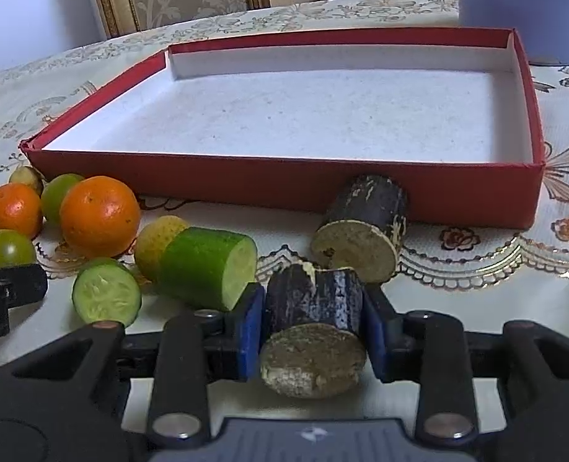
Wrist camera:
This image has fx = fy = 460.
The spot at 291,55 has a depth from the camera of 37.1 centimetres.
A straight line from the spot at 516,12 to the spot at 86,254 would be 36.2 centimetres long.
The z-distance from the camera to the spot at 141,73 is 38.9 centimetres.
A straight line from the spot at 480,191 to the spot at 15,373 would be 17.5 centimetres long.
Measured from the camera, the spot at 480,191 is 18.0 centimetres away.
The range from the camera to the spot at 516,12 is 31.5 centimetres.
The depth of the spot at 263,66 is 38.6 centimetres.
